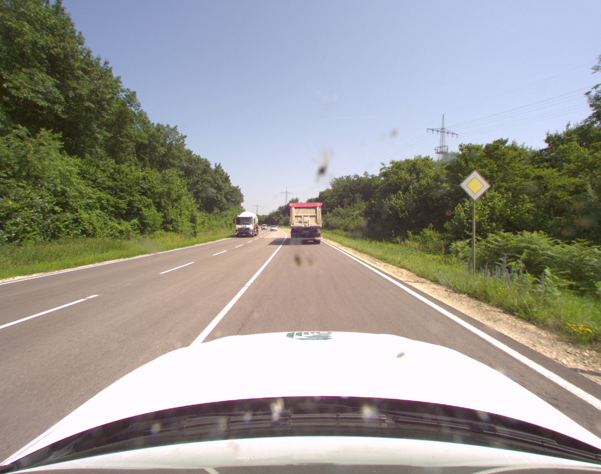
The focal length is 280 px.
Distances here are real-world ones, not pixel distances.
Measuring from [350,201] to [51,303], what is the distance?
58.5 metres

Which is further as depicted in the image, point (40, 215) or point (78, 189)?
point (78, 189)

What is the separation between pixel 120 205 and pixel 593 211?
26777mm

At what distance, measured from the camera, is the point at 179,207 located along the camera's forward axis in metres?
31.5

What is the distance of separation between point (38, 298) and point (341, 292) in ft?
22.1

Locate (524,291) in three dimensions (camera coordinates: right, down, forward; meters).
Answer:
(4.38, 1.05, 5.49)

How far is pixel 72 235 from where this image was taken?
17.5 meters

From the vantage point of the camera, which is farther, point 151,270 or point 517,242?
point 151,270

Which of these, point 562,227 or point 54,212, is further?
point 54,212

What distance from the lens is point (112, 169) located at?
23510 millimetres

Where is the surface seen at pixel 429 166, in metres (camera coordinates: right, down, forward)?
(13.12, -7.11, 28.21)

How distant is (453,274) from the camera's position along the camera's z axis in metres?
7.16

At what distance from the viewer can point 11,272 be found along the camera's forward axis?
1002 cm

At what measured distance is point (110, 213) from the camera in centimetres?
2138

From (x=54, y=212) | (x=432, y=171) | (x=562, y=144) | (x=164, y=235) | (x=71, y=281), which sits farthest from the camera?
(x=164, y=235)

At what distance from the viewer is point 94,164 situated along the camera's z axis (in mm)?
24176

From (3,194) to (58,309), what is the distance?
13.9 meters

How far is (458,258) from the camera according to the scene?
12.0m

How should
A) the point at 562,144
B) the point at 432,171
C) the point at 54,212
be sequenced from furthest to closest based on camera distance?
the point at 432,171, the point at 562,144, the point at 54,212

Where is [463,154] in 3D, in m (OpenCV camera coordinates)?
(12.67, -6.33, 21.48)

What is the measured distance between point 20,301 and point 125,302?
231 centimetres

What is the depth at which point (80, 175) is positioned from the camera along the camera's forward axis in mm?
21059

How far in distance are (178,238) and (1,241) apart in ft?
50.2
